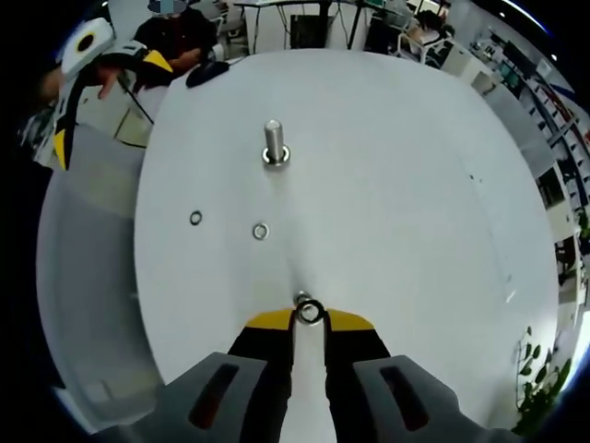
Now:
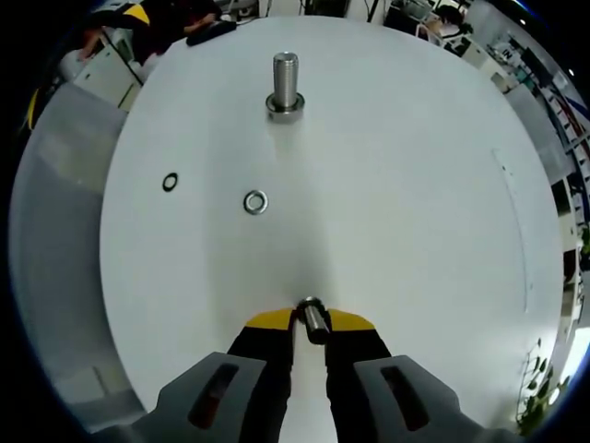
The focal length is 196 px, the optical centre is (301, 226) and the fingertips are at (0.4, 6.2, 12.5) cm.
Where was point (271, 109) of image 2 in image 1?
[265, 160]
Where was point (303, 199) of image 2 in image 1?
[294, 227]
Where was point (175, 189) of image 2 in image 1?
[200, 224]
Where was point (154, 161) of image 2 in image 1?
[177, 199]
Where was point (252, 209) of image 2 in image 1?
[259, 236]
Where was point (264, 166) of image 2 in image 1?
[263, 203]
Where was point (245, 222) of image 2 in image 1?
[254, 247]
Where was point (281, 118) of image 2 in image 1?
[274, 168]
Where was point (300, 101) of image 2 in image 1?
[287, 153]
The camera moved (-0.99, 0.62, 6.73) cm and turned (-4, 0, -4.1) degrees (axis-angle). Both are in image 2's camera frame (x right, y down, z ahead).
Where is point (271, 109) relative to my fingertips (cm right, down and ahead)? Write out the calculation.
Same point in image 1: (265, 160)
Lens distortion: too large to triangulate
Depth ≈ 15.1 cm
Right of the camera ≈ -2.7 cm
Down from the camera ≈ -10.4 cm
From the fingertips = (right, down, depth) − fingertips = (-2.7, -10.4, 15.1) − (0.4, 6.2, 12.5) = (-3.1, -16.6, 2.6) cm
Between the fingers? no
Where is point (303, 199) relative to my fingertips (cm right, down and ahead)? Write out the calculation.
Same point in image 1: (294, 227)
Lens distortion: small
With the camera's turn undone = (294, 227) rotated by (4, 0, 4.1) degrees = (294, 213)
Shift in y = 213 − 199 = 14 px
Pixels from centre = 213 − 226 = -13 px
Depth = (focal length × move down − pixels from centre × move ahead) / shift = (196 × 0.62 − (-13) × 6.73) / 14 = (121.52 − (-87.49)) / 14 = 209.01 / 14 = 14.9 cm
Right of the camera = (x − centre x) × depth / focal length = (303 − 301) × 14.9 / 196 = 0.2 cm
Down from the camera = (y − centre y) × depth / focal length = (199 − 226) × 14.9 / 196 = -2.1 cm
From the fingertips = (right, down, depth) − fingertips = (0.2, -2.1, 14.9) − (0.4, 6.2, 12.5) = (-0.2, -8.3, 2.4) cm
Between the fingers? no
